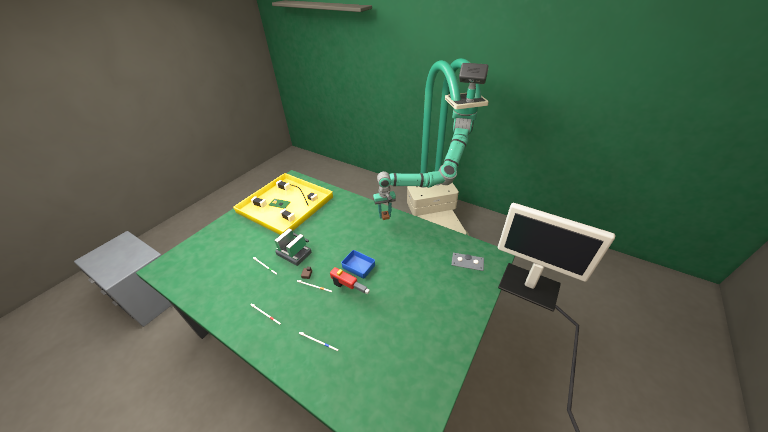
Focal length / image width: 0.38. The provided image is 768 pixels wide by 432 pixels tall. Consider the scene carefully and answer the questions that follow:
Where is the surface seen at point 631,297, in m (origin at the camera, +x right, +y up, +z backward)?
(1.961, -0.646, -2.458)

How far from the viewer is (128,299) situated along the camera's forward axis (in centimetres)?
221.3

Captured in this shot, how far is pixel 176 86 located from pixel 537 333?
3836mm

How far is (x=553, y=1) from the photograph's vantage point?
6.807ft

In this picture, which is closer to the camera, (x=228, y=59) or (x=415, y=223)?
(x=415, y=223)

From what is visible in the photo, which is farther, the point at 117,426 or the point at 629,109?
the point at 629,109

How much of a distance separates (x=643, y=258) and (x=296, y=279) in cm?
294.8

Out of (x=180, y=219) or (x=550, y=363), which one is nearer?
(x=550, y=363)

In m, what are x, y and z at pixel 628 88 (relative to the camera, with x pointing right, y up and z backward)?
(1.674, 0.873, -2.124)

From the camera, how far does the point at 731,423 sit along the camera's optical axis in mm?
1807

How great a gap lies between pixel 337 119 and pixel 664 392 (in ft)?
12.180

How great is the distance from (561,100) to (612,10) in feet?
1.953

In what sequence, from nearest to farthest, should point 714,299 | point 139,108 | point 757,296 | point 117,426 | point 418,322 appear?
point 418,322 < point 117,426 < point 757,296 < point 714,299 < point 139,108

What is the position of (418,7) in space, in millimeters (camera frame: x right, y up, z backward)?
(283, 1710, -2545)

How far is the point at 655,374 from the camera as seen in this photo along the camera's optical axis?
202.1 centimetres

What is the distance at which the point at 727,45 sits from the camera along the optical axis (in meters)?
1.780

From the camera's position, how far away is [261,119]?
3934 mm

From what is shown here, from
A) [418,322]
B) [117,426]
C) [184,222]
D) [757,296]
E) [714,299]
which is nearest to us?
[418,322]

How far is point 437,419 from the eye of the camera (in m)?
1.216

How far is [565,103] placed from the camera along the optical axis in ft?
7.793

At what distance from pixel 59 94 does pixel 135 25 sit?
0.808 m

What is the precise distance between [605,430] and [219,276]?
2.403m

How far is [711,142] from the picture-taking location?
6.741 feet
